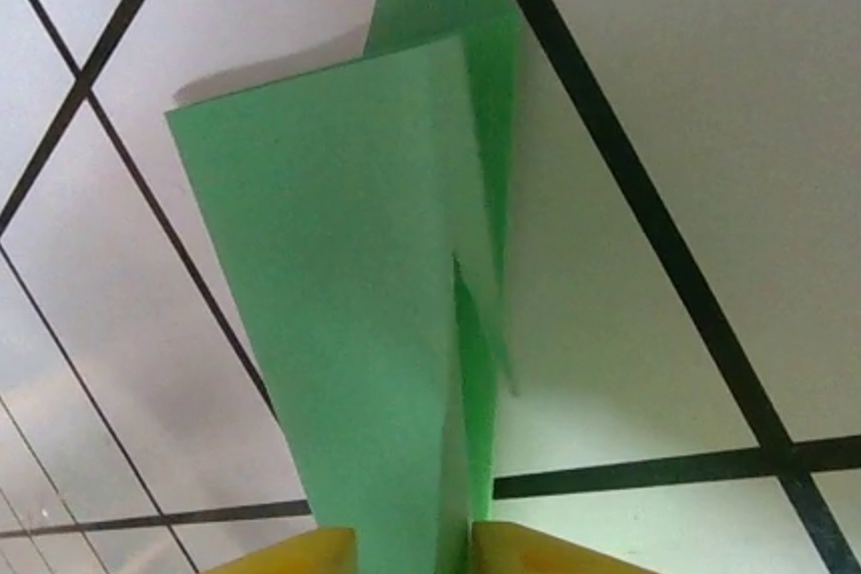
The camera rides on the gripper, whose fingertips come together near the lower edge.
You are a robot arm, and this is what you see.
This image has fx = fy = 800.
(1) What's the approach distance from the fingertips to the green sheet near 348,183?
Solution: 1.5 inches
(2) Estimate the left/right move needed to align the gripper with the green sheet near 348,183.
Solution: 0.3 inches to the left
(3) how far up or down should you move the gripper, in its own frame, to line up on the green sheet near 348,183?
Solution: 1.3 inches up
